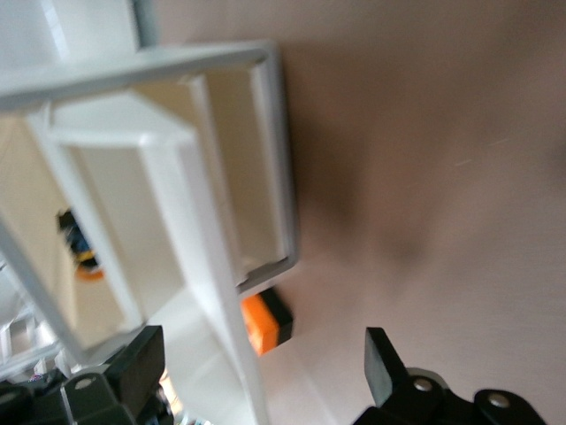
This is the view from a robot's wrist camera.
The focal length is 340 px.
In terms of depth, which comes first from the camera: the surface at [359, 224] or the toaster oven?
Not found.

Say how much deeper the surface at [166, 189] sits than the surface at [36, 398]. Answer in centimeters.
11.6

Find an orange box and give the pixel.
[266, 321]

